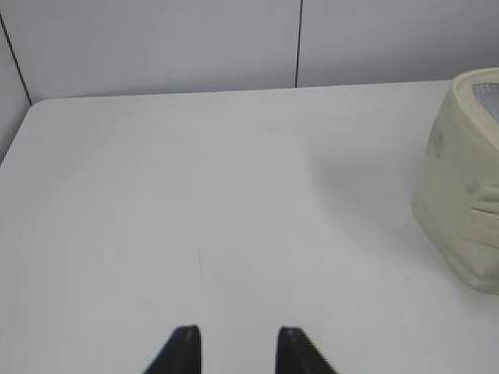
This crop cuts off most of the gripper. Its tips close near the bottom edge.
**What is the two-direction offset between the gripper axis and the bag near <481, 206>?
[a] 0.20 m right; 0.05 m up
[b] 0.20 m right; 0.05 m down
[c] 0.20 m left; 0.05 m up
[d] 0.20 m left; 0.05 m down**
b

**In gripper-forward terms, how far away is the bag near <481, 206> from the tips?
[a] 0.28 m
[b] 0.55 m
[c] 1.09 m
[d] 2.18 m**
a

